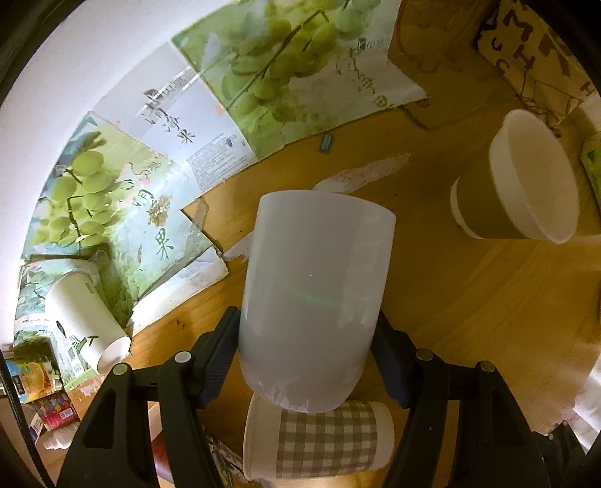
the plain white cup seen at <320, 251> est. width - 5.5 cm
